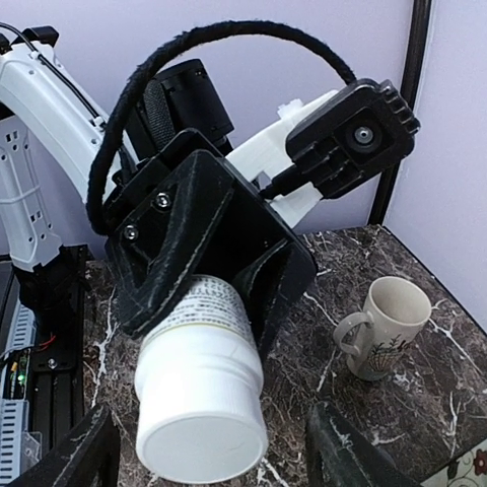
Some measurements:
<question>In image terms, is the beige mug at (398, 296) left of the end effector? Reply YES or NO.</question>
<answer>NO</answer>
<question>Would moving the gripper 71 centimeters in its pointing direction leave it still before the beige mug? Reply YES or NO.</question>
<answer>NO</answer>
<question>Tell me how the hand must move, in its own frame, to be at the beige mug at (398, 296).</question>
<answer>26.0 centimeters to the right; 16.7 centimeters down; 30.0 centimeters forward</answer>
